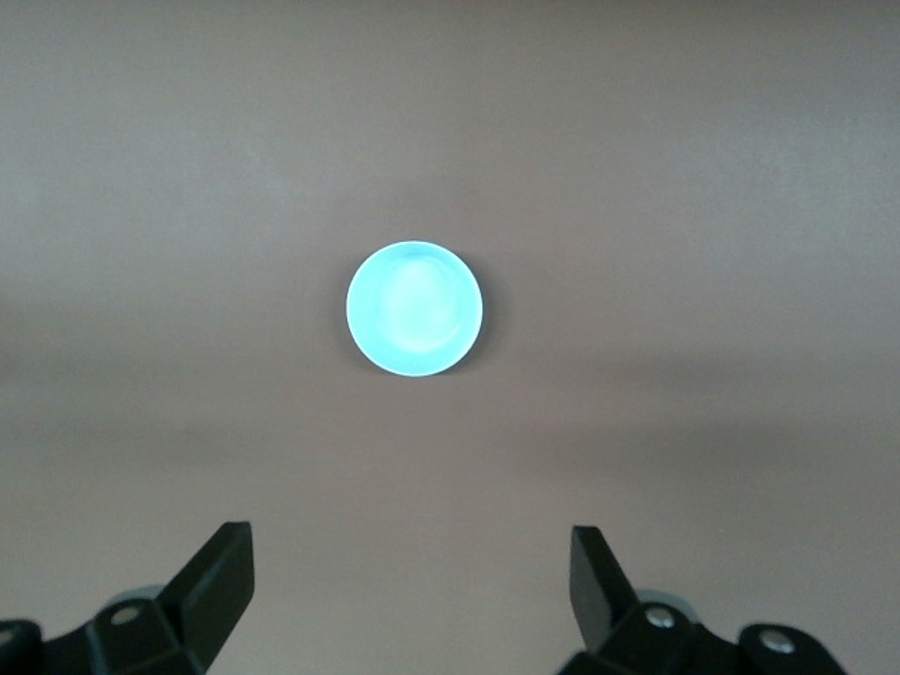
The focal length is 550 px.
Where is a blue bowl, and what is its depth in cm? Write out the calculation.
Location: (415, 308)
Edge pixels: (345, 308), (483, 308)
Size in pixels = 483 − 345 = 138 px
Actual size ≈ 12.3 cm
Distance from the camera = focal length × actual size / size in pixels = 550 × 12.3 / 138 = 49.0 cm
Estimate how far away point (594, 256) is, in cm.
50.6
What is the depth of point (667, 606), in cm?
10.8
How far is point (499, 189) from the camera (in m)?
0.500
